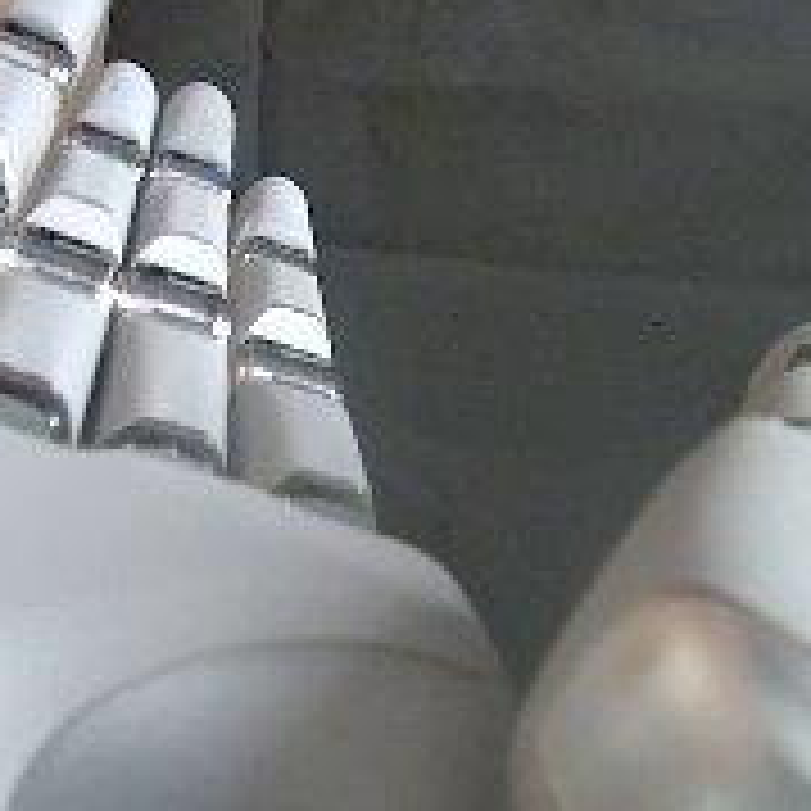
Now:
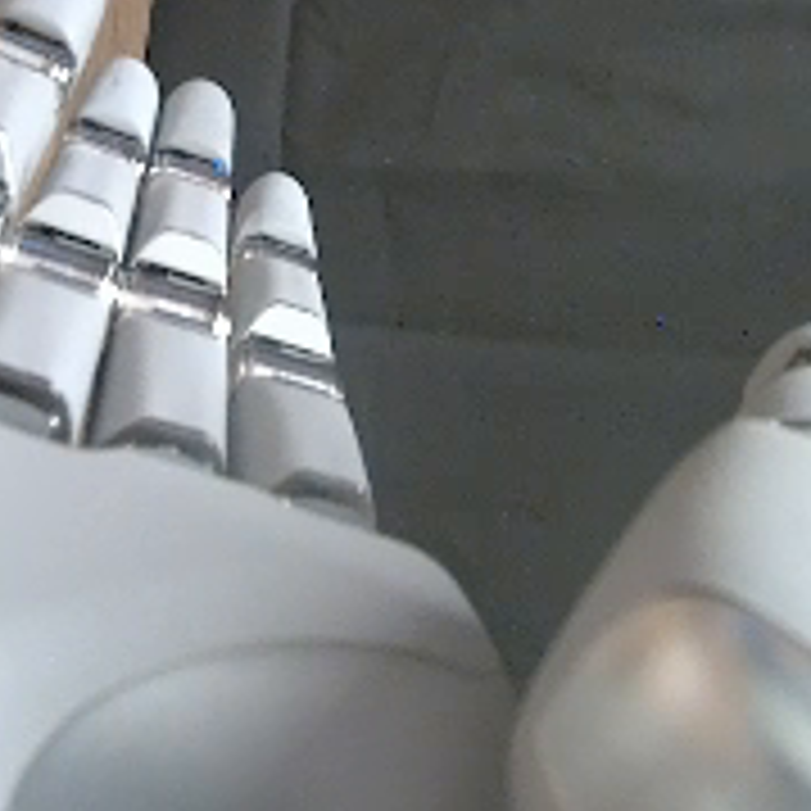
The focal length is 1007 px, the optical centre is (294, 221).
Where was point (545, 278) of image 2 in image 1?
[532, 200]
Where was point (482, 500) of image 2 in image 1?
[462, 427]
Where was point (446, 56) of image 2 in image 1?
out of view
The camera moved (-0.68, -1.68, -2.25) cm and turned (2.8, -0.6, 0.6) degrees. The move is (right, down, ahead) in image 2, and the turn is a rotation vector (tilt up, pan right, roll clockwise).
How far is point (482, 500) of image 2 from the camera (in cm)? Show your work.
In image 1: (462, 427)
Lens distortion: small, but non-square pixels can throw off triangulation
Depth ≈ 64.6 cm
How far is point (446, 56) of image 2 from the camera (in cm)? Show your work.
In image 1: out of view, so can't triangulate
Depth ≈ 61.8 cm
